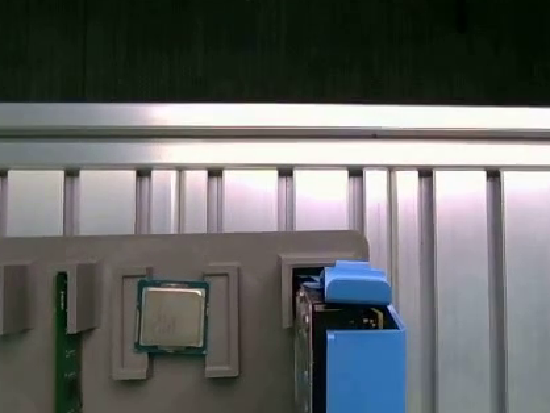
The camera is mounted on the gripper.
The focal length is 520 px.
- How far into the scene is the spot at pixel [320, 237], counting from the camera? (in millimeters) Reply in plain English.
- Its depth is about 281 millimetres.
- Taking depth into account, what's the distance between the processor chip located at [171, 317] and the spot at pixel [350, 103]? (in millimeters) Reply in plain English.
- Roughly 910 millimetres in a straight line.
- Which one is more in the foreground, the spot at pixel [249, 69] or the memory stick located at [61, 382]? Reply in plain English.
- That would be the memory stick located at [61, 382].
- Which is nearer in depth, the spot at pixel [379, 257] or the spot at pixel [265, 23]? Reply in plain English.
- That's the spot at pixel [379, 257].
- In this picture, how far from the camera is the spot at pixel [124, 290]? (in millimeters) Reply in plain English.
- I'd estimate 273 millimetres.
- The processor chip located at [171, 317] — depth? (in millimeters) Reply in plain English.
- Looks like 266 millimetres.
